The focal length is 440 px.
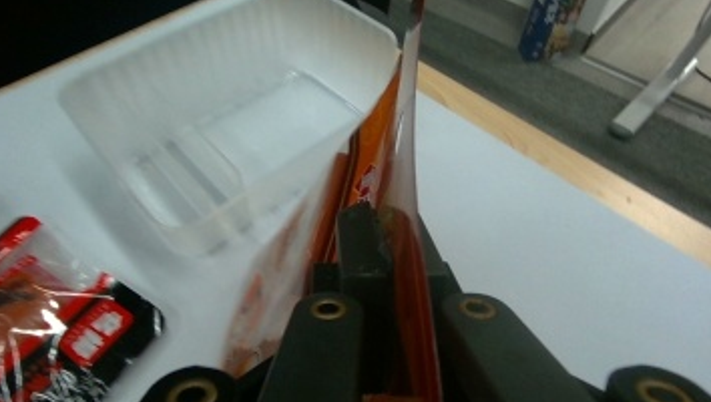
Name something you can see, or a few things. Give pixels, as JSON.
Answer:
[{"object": "clear box", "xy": [233, 131]}, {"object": "orange bag", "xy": [384, 187]}]

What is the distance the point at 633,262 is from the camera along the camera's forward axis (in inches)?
13.51

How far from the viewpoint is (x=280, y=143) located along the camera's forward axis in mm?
403

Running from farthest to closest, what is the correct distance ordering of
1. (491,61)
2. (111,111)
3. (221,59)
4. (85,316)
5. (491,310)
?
(491,61)
(221,59)
(111,111)
(85,316)
(491,310)

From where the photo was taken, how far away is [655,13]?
5.825 feet

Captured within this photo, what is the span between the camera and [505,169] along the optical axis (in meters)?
0.392

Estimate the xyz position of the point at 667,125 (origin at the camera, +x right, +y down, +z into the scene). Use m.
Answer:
(0.963, -0.232, 1.391)

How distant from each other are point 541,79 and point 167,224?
1463 millimetres

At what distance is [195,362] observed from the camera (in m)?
0.281

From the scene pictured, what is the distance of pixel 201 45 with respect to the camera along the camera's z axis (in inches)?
14.50

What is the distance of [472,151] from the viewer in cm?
40.3

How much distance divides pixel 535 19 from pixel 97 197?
4.979 ft

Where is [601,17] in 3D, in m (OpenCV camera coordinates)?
(0.822, -0.615, 1.509)

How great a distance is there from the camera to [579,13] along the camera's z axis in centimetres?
145.2

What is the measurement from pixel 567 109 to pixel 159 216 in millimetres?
1390

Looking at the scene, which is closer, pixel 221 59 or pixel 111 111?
pixel 111 111

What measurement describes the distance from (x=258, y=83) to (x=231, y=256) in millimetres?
192

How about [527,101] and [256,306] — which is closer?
[256,306]
